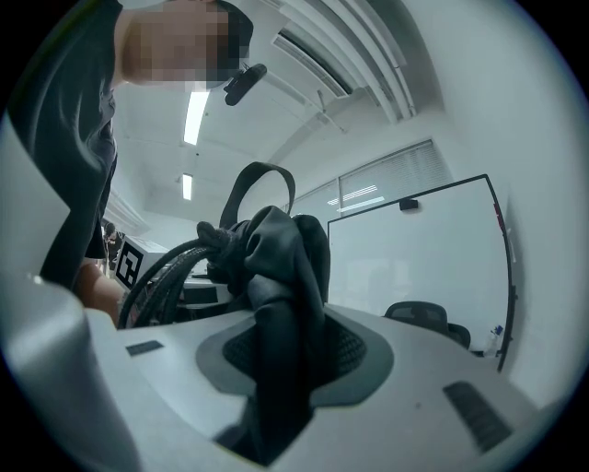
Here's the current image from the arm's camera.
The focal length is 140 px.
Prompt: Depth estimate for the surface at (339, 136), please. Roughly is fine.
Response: The camera is 64 inches from the surface at (339, 136).

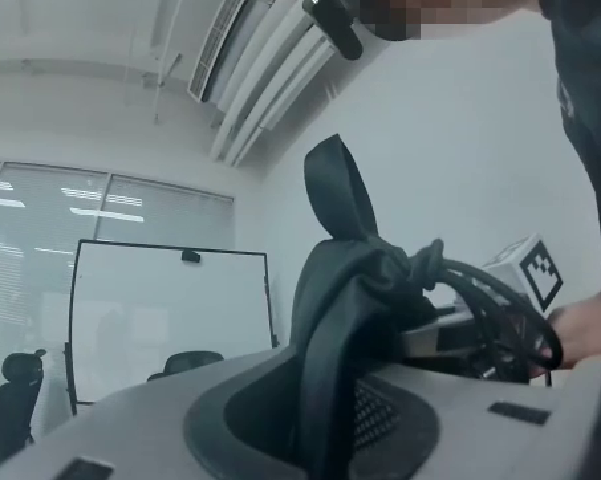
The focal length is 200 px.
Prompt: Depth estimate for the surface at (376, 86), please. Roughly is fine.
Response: The camera is 42 inches from the surface at (376, 86).

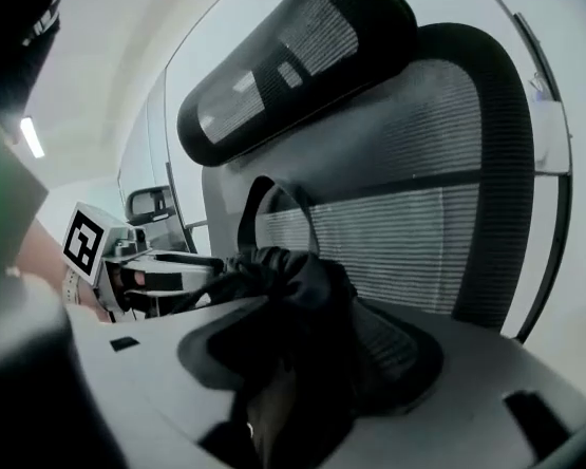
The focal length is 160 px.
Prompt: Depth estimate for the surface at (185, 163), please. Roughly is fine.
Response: The camera is 22 inches from the surface at (185, 163).

